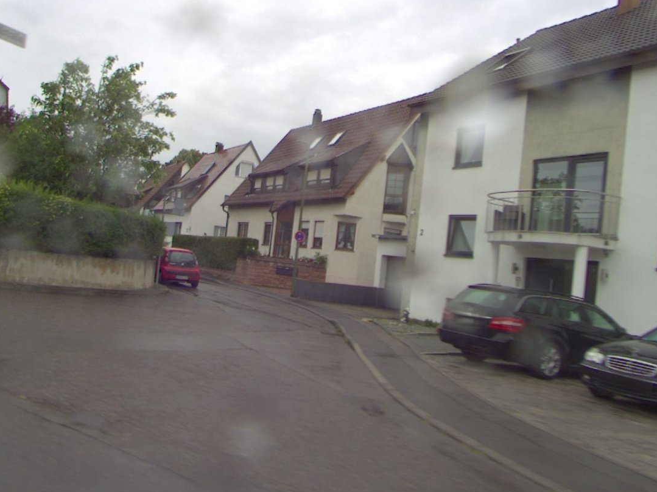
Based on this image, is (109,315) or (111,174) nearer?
(109,315)

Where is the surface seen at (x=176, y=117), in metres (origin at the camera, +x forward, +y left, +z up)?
(18.40, 4.80, 3.88)

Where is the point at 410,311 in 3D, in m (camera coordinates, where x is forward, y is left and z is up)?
(19.19, -2.48, -1.96)

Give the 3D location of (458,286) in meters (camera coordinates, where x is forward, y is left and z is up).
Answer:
(19.29, -3.94, -1.20)

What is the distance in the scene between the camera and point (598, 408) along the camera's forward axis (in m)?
8.93

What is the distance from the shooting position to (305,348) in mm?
12001

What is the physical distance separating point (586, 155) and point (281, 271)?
53.4 ft

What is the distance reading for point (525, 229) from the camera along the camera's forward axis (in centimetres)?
1727

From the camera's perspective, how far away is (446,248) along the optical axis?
1987 cm

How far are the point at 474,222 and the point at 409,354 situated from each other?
324 inches

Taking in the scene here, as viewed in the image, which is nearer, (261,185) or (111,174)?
(111,174)

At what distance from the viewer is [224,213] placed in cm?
4791

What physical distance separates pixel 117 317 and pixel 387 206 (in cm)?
2394

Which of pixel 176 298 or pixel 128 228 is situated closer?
pixel 128 228

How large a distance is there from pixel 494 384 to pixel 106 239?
10376 millimetres

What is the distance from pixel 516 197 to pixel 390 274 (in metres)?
9.41

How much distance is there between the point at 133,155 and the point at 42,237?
14.7 feet

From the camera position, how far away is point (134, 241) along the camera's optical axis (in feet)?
55.0

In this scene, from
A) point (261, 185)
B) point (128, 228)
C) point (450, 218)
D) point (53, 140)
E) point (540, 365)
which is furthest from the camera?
point (261, 185)

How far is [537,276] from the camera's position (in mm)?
17233

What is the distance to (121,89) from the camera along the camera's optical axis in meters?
18.0

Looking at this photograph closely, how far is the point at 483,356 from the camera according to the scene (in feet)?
35.8

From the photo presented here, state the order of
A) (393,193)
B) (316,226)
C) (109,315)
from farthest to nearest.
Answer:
1. (393,193)
2. (316,226)
3. (109,315)
